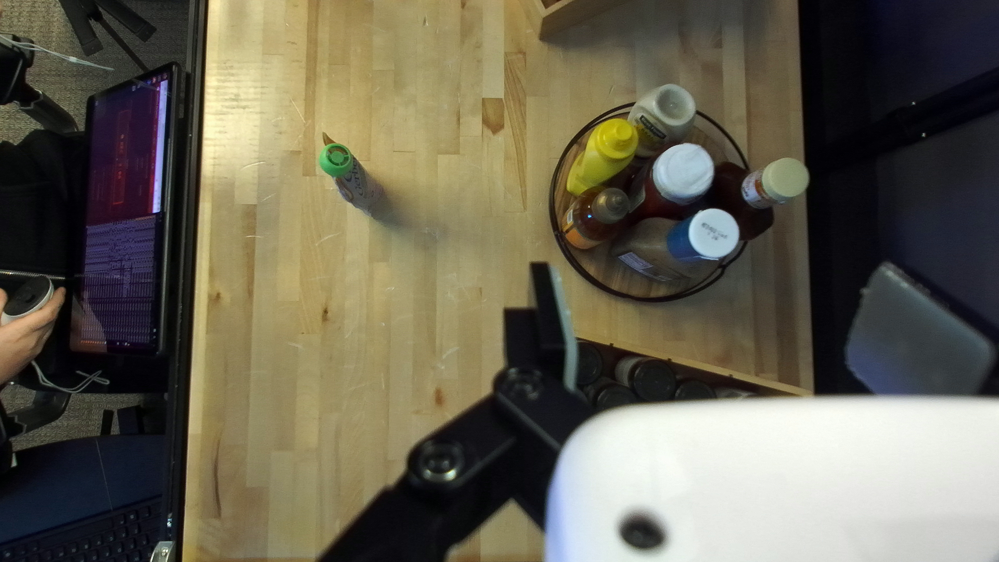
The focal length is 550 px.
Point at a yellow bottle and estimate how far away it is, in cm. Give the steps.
Location: (612, 143)
Endpoints: (585, 148), (620, 170)
Span in pixels = sqrt((620 - 585)**2 + (170 - 148)**2) = 41 px
Actual span ~ 4.2 cm
Depth = focal length * actual span / span in pixels = 550 * 4.2 / 41 = 56.3 cm
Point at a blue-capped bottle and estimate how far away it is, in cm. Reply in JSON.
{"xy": [671, 250], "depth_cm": 51.0}
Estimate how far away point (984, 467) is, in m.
0.075
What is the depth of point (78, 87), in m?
1.579
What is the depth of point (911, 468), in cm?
7.6
